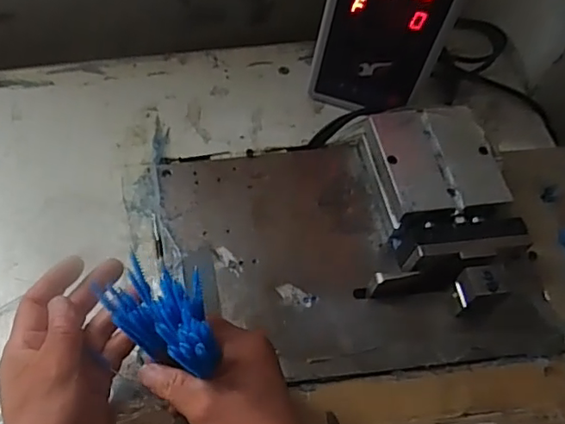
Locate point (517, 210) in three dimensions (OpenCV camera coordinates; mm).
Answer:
(214, 4, 559)

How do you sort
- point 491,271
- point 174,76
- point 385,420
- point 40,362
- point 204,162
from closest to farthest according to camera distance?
point 40,362 < point 385,420 < point 491,271 < point 204,162 < point 174,76

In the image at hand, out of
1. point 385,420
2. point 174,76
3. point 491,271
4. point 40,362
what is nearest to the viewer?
point 40,362

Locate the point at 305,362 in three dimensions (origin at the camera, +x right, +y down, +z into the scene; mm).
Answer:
(17, 121, 430)

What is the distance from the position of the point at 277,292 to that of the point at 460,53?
36.0 centimetres

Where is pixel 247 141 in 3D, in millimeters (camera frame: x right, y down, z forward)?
(-39, -68, 567)

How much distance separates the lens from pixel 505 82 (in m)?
0.671

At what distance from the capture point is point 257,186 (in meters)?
0.523

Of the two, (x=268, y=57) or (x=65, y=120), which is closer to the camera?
(x=65, y=120)

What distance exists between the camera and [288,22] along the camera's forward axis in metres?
0.777

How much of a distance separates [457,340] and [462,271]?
0.056 meters

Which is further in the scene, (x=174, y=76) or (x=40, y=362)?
(x=174, y=76)

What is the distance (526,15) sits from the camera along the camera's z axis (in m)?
0.660

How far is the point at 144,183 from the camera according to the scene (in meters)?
0.517

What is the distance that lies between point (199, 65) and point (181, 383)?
39.5 centimetres

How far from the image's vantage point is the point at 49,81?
58.5cm

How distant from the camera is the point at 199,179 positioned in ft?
1.703

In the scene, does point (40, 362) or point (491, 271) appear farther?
point (491, 271)

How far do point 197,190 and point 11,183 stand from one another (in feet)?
0.600

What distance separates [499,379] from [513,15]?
0.415m

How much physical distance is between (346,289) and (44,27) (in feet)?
1.666

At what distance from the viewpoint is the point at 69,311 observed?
0.353 metres

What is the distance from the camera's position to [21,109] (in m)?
0.554
